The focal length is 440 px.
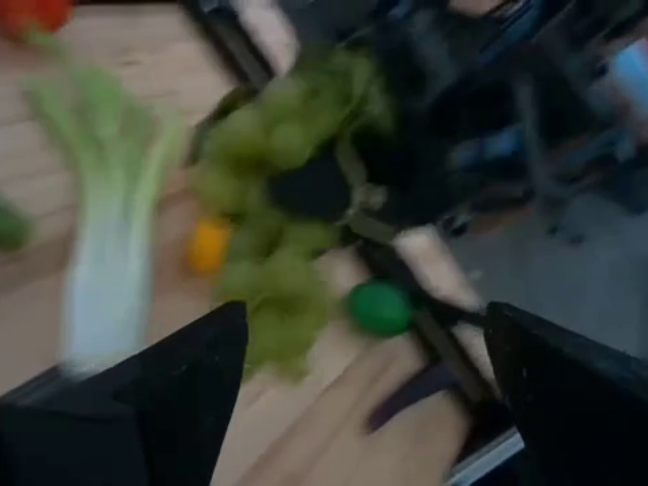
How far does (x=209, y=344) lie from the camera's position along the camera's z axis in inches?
3.16

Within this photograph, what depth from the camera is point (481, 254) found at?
8.090 feet

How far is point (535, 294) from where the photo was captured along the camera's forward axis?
266.3 cm

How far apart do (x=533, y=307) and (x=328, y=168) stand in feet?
9.028

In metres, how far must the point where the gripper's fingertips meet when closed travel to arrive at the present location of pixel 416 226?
0.099

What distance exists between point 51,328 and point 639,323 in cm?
430.8

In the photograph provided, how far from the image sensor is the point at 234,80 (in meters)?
0.613

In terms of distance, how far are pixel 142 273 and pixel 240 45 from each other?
0.400 meters

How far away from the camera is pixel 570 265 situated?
3170mm

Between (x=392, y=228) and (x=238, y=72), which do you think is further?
(x=238, y=72)

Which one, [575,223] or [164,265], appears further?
[575,223]

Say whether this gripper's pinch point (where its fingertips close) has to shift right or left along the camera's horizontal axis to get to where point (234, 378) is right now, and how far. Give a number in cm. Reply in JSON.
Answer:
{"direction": "left", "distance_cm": 3.2}

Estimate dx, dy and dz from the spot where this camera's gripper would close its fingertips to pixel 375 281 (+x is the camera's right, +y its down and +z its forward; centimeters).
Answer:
(6.2, 3.4, 50.6)

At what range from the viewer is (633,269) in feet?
13.081

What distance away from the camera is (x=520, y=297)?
2.545 m

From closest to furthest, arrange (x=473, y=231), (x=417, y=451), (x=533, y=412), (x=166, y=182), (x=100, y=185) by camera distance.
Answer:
(x=533, y=412), (x=100, y=185), (x=166, y=182), (x=417, y=451), (x=473, y=231)

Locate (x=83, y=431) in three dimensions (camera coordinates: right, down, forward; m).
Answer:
(-0.026, 0.020, 0.047)

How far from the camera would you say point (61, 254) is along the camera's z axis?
386mm

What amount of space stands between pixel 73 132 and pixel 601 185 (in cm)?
408.1

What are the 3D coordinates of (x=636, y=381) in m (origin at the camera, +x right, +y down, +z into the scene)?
(0.048, 0.021, 0.065)

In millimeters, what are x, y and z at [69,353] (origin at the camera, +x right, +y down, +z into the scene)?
(-194, 84, 333)

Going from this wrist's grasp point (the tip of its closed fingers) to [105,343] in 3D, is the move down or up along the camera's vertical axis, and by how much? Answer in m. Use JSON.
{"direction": "down", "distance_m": 0.059}

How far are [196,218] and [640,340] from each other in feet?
13.302

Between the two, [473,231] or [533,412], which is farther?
[473,231]

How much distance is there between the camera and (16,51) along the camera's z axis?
0.436 meters

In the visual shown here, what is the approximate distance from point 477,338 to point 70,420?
2.345ft

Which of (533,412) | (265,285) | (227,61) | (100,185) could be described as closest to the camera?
(533,412)
